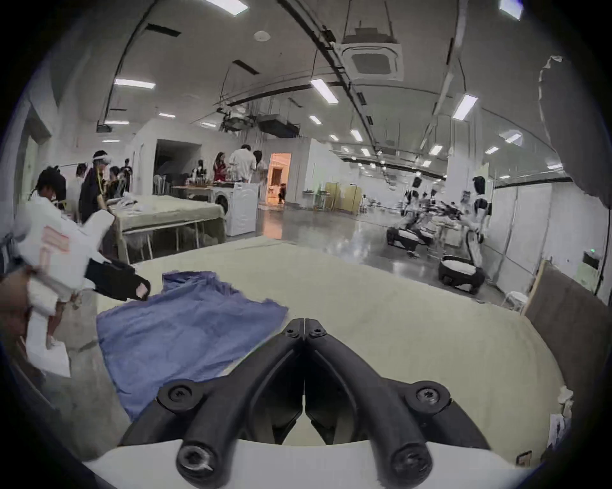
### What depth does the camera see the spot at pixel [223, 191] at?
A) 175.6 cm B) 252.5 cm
B

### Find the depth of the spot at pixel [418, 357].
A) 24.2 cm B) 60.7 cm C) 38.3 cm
C

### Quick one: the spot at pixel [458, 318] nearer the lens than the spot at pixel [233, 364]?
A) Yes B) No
B

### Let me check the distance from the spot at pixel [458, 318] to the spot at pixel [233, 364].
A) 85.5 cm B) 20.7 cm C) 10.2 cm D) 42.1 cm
A

